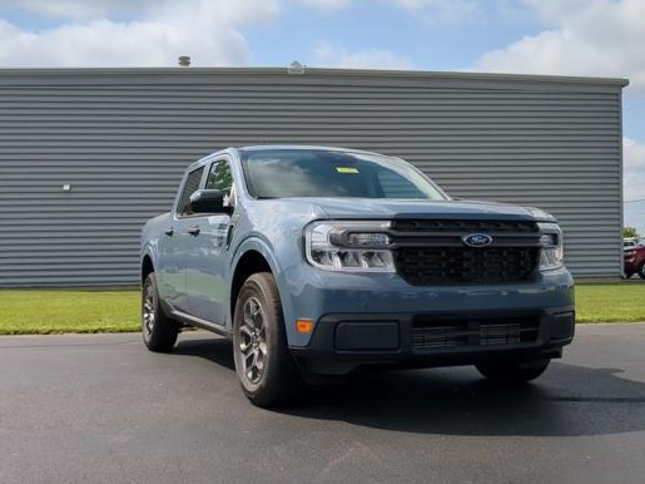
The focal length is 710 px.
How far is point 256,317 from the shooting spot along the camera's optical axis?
15.7ft

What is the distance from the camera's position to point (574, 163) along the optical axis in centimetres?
1880

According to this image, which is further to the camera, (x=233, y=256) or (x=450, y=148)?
(x=450, y=148)

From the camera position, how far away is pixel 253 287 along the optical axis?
4.78 m

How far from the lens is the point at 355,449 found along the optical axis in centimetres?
381

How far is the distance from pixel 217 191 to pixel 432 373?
238cm

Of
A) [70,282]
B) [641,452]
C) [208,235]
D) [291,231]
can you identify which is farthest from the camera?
[70,282]

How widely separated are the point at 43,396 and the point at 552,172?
16.1m

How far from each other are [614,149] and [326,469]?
17.8m

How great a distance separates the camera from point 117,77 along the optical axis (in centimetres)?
1761

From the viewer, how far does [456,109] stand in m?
18.5

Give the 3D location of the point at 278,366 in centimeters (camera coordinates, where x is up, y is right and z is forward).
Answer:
(-78, -27, 445)

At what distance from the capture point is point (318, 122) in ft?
59.3

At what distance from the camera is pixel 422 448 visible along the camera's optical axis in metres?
3.83

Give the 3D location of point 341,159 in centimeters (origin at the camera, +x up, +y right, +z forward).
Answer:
(68, 16, 592)

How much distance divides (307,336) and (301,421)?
591 millimetres

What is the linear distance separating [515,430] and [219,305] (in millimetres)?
2437

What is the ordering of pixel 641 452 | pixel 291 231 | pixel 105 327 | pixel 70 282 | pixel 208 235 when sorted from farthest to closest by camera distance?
pixel 70 282
pixel 105 327
pixel 208 235
pixel 291 231
pixel 641 452

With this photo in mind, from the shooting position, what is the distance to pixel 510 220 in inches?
182

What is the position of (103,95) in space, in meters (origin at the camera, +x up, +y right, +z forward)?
(3.57, -5.37, 17.63)

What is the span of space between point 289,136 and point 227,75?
212 centimetres

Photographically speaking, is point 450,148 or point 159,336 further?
point 450,148
